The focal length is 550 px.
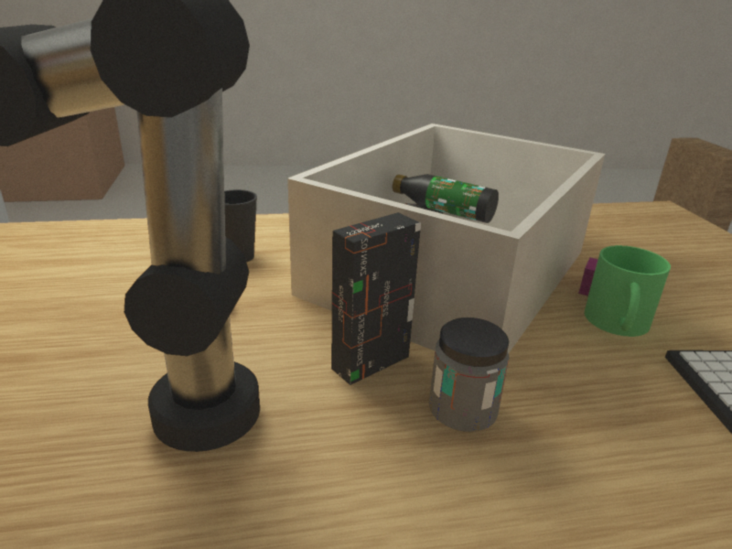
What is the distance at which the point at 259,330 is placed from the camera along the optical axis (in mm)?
686

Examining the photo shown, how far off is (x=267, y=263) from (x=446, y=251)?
0.35m

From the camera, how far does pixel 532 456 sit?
51.9 centimetres

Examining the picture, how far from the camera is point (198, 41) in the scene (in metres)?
0.34

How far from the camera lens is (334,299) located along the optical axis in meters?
0.57

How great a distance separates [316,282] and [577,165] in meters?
0.46

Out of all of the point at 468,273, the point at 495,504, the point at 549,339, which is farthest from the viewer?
the point at 549,339

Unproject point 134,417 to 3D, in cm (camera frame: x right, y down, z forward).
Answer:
(-23.1, 14.3, 54.4)

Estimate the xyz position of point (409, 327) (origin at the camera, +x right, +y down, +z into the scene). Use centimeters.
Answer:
(5.0, 6.0, 62.5)

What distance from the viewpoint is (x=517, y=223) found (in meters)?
0.96

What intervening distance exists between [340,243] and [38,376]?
1.195ft

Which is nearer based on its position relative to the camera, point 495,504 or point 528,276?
point 495,504

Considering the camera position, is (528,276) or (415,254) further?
(528,276)

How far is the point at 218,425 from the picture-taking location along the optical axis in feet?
1.63

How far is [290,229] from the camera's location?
2.355 feet

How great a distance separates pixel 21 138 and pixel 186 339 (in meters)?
0.20

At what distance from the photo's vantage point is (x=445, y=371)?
0.52 m

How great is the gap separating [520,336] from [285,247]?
1.337 ft

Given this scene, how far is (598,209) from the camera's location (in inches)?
43.90

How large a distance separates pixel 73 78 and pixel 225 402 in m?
0.30

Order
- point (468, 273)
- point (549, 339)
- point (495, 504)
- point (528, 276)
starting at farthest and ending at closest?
1. point (549, 339)
2. point (528, 276)
3. point (468, 273)
4. point (495, 504)

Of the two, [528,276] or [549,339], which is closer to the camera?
[528,276]

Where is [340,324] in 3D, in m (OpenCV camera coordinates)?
(-0.027, 0.053, 0.579)
